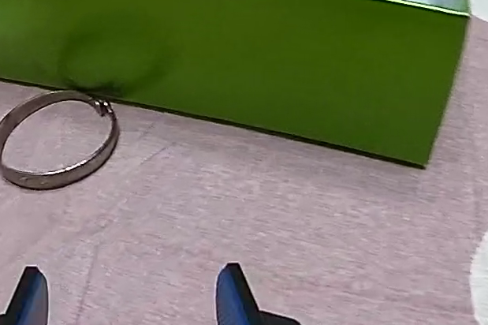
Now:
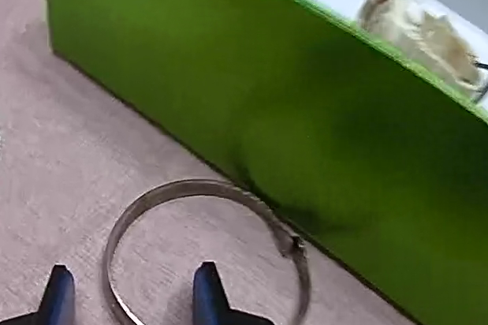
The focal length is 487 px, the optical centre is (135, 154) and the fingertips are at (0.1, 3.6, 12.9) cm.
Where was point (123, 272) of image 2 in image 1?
[7, 159]
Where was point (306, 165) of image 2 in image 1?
[109, 62]
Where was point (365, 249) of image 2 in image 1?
[158, 92]
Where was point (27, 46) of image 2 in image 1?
out of view
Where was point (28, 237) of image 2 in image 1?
out of view
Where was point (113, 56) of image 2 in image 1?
out of view
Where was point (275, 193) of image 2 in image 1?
[91, 84]
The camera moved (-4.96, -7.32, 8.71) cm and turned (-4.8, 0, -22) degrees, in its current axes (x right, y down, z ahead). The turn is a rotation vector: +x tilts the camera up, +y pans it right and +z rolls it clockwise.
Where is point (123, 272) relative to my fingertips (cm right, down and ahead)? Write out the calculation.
Match in image 1: (7, 159)
Lens distortion: small
Corrected for the turn = (7, 159) rotated by (4.8, 0, 22) degrees = (21, 70)
Parallax in y = 70 - 272 = -202 px
Pixels from centre = 70 - 154 = -84 px
Depth = (focal length * move down - pixels from centre * move ahead) / parallax = (487 * (-7.32) - (-84) * 8.71) / (-202) = (-3564.84 - (-731.64)) / (-202) = -2833.2 / (-202) = 14.0 cm
Right of the camera = (x - centre x) * depth / focal length = (123 - 135) * 14.0 / 487 = -0.3 cm
Down from the camera = (y - centre y) * depth / focal length = (272 - 154) * 14.0 / 487 = 3.4 cm
From the fingertips = (right, down, depth) - fingertips = (-0.3, 3.4, 14.0) - (0.1, 3.6, 12.9) = (-0.4, -0.2, 1.1) cm
Between the fingers? maybe
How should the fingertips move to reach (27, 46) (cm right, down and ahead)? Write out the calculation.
Match in image 1: out of view, so can't triangulate
Depth: about 19.8 cm
Right of the camera: about -4.6 cm
Down from the camera: about -4.6 cm
From the fingertips = (right, down, depth) - fingertips = (-4.6, -4.6, 19.8) - (0.1, 3.6, 12.9) = (-4.7, -8.2, 6.9) cm
Between the fingers? no
